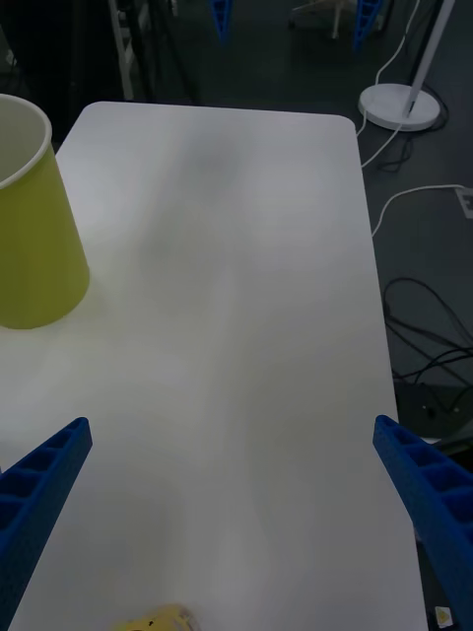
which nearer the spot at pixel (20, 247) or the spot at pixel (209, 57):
spot at pixel (20, 247)
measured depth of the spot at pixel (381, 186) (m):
1.9
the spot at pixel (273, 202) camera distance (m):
0.7
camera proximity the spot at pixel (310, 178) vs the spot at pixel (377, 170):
spot at pixel (310, 178)
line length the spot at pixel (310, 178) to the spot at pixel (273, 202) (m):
0.1
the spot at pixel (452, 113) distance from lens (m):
2.3
